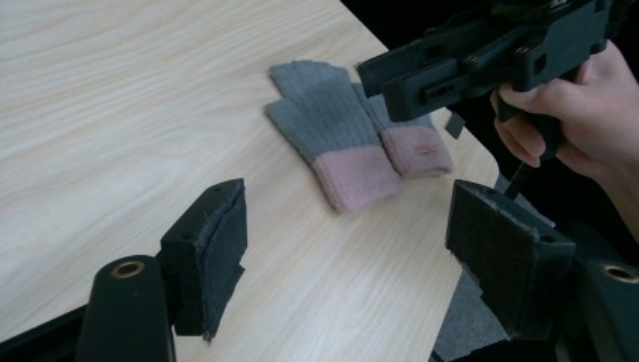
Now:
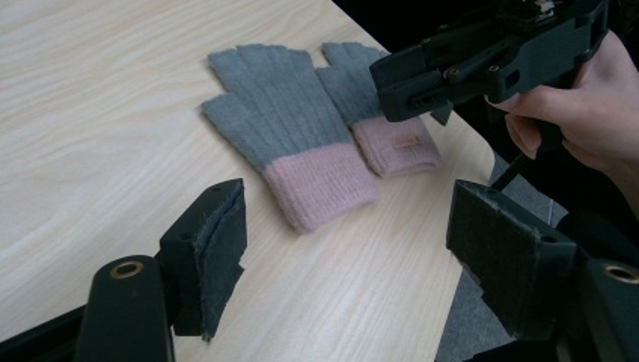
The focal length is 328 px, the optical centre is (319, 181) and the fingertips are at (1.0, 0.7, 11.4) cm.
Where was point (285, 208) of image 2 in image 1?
[330, 192]
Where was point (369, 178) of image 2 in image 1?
[394, 176]
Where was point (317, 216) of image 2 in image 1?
[355, 200]
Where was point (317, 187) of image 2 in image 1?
[355, 178]
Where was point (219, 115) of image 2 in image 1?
[278, 115]
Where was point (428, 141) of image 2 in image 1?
[443, 149]
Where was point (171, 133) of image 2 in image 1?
[242, 126]
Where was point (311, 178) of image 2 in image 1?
[350, 171]
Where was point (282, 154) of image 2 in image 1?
[328, 150]
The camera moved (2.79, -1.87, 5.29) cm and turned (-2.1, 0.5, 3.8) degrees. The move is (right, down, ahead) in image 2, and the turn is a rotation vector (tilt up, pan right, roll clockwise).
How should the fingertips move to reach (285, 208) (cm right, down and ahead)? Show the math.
Same point in image 1: (330, 192)
Lens distortion: small
Corrected for the turn = (330, 192) rotated by (2.1, -0.5, -3.8) degrees = (327, 179)
Parallax in x = 327 − 285 = 42 px
Pixels from centre = 327 − 319 = 8 px
Depth = (focal length × move right − pixels from centre × move ahead) ÷ parallax = (328 × 2.79 − 8 × 5.29) ÷ 42 = (915.12 − 42.32) ÷ 42 = 872.8 ÷ 42 = 20.8 cm
Right of the camera = (x − centre x) × depth ÷ focal length = (285 − 319) × 20.8 ÷ 328 = -2.2 cm
Down from the camera = (y − centre y) × depth ÷ focal length = (208 − 181) × 20.8 ÷ 328 = 1.7 cm
From the fingertips = (right, down, depth) − fingertips = (-2.2, 1.7, 20.8) − (1.0, 0.7, 11.4) = (-3.2, 1.0, 9.4) cm
Between the fingers? no
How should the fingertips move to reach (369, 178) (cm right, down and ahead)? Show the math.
Same point in image 1: (394, 176)
Lens distortion: small
Corrected for the turn = (394, 176) rotated by (2.1, -0.5, -3.8) degrees = (390, 159)
Parallax in x = 390 − 369 = 21 px
Pixels from centre = 390 − 319 = 71 px
Depth = (focal length × move right − pixels from centre × move ahead) ÷ parallax = (328 × 2.79 − 71 × 5.29) ÷ 21 = (915.12 − 375.59) ÷ 21 = 539.53 ÷ 21 = 25.7 cm
Right of the camera = (x − centre x) × depth ÷ focal length = (369 − 319) × 25.7 ÷ 328 = 3.9 cm
Down from the camera = (y − centre y) × depth ÷ focal length = (178 − 181) × 25.7 ÷ 328 = -0.2 cm
From the fingertips = (right, down, depth) − fingertips = (3.9, -0.2, 25.7) − (1.0, 0.7, 11.4) = (2.9, -0.9, 14.3) cm
Between the fingers? no
